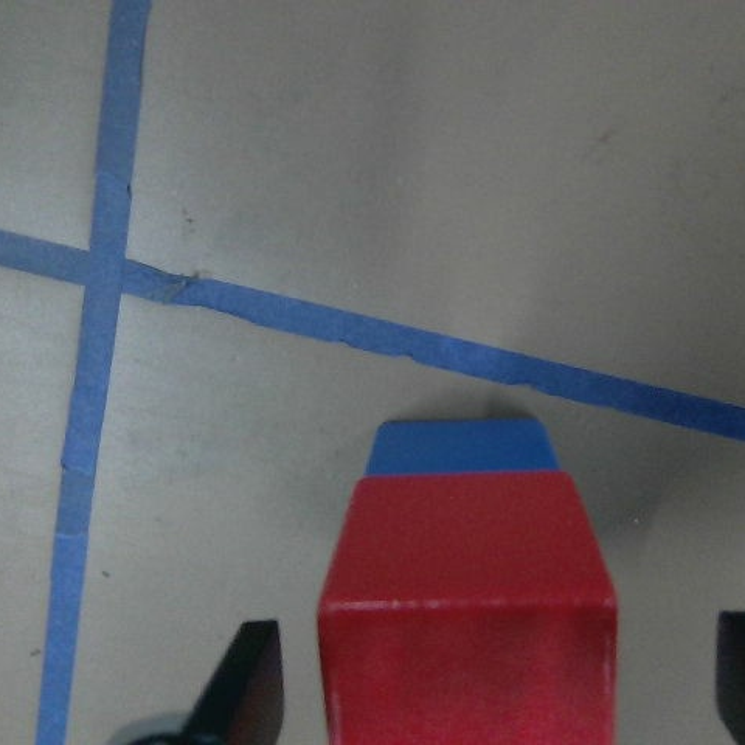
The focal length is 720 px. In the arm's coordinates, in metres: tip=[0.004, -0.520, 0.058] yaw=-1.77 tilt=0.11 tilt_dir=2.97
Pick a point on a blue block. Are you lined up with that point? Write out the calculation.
Blue block: at (463, 446)
Going straight down, the gripper lands at: (480, 520)
Gap right in the image ≈ -0.005 m
Gap up in the image ≈ 0.031 m
Image right, in the arm's axes = (cos(yaw), sin(yaw)) = (cos(-1.77), sin(-1.77)) = (-0.198, -0.980)
Image up, in the arm's axes = (-sin(yaw), cos(yaw)) = (0.980, -0.198)
Move = gap right · image right + gap up · image up = -0.005 · (-0.198, -0.980) + 0.031 · (0.980, -0.198) = (0.031, -0.001) m
Goal = tip + move = (0.004, -0.520) + (0.031, -0.001) = (0.035, -0.521) m
Length of the move = √(0.031² + (-0.001)²) = 0.031 m
Lined up (within 0.02 m)? 0.031 ≥ 0.02, so no
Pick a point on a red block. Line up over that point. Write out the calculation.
Red block: at (469, 604)
Going straight down, the gripper lands at: (480, 520)
Gap right in the image ≈ -0.006 m
Gap up in the image ≈ 0.028 m, after correcting for the viewing angle (in raw pixels, the point is below the landing spot)
Image right, in the arm's axes = (cos(yaw), sin(yaw)) = (cos(-1.77), sin(-1.77)) = (-0.198, -0.980)
Image up, in the arm's axes = (-sin(yaw), cos(yaw)) = (0.980, -0.198)
Move = gap right · image right + gap up · image up = -0.006 · (-0.198, -0.980) + 0.028 · (0.980, -0.198) = (0.029, 0.000) m
Goal = tip + move = (0.004, -0.520) + (0.029, 0.000) = (0.033, -0.520) m
Length of the move = √(0.029² + 0.000²) = 0.029 m
Lined up already (within 0.02 m)? 0.029 ≥ 0.02, so no
